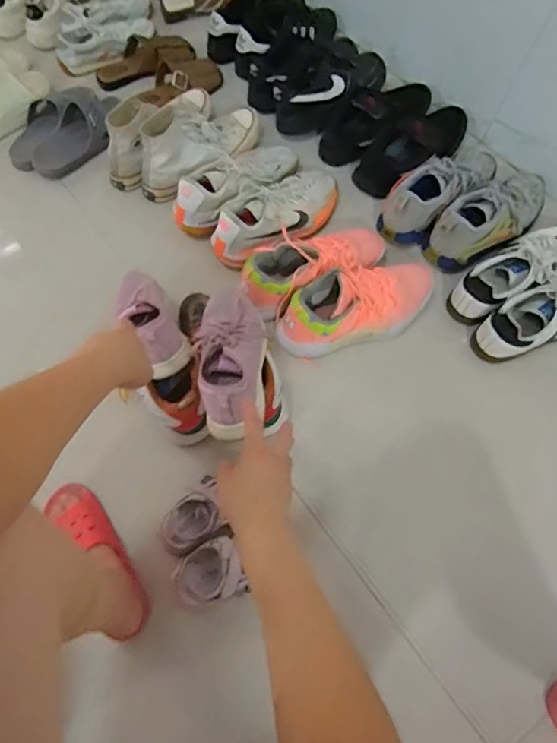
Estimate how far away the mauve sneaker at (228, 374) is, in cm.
78.4
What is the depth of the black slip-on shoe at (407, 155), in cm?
109.0
